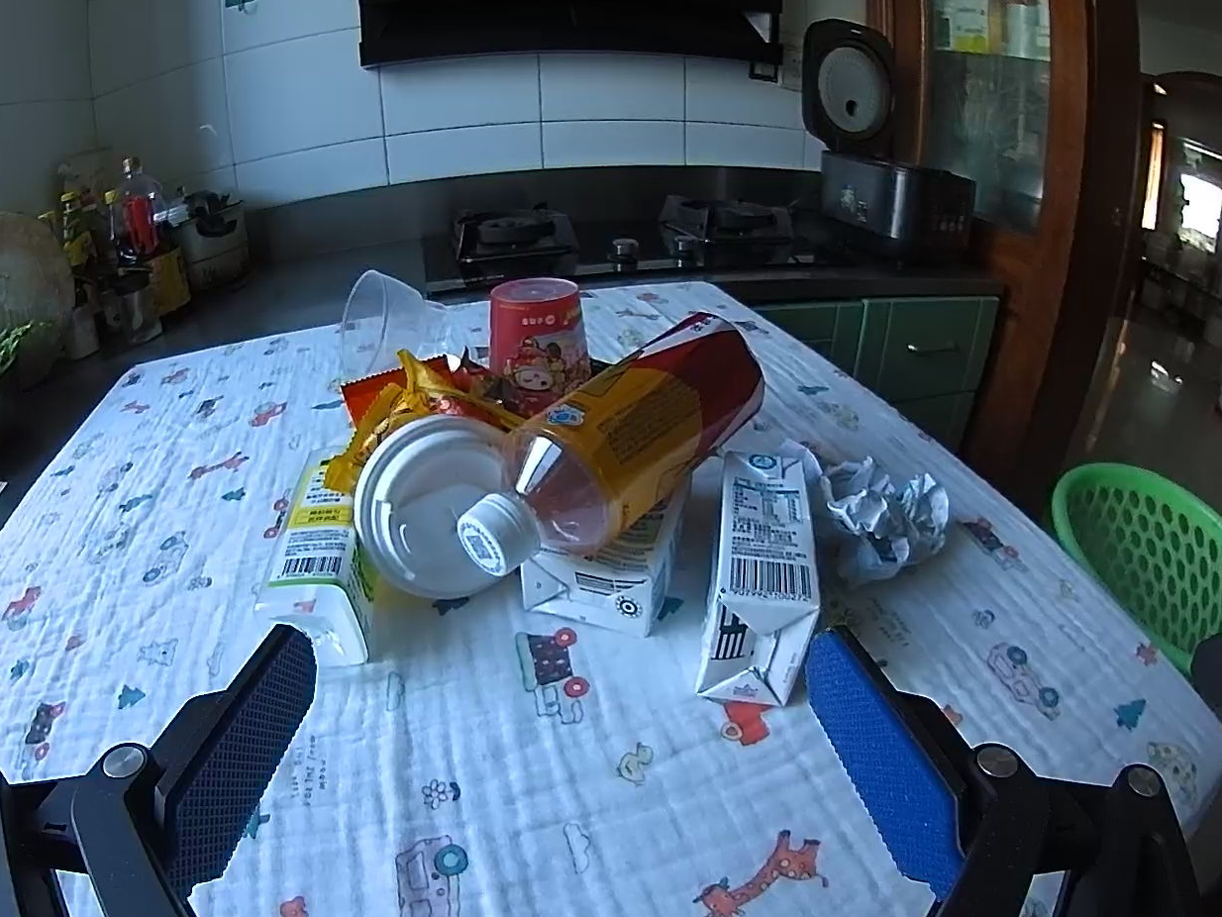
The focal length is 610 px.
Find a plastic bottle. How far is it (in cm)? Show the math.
Pixel: (619, 443)
Edge pixels: (569, 393), (649, 509)
Size in pixels = sqrt((649 - 569)**2 + (509 - 393)**2) = 141 px
Physical size ~ 6.1 cm
Distance = focal length * physical size / size in pixels = 610 * 6.1 / 141 = 26.4 cm
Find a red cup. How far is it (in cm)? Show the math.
Pixel: (537, 318)
Edge pixels: (490, 352), (584, 339)
Size in pixels = sqrt((584 - 490)**2 + (352 - 339)**2) = 95 px
Physical size ~ 5.9 cm
Distance = focal length * physical size / size in pixels = 610 * 5.9 / 95 = 37.9 cm
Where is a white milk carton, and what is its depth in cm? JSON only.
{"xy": [763, 613], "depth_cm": 21.6}
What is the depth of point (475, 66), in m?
1.047
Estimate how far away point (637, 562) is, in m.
0.273
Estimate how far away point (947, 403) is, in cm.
108.0
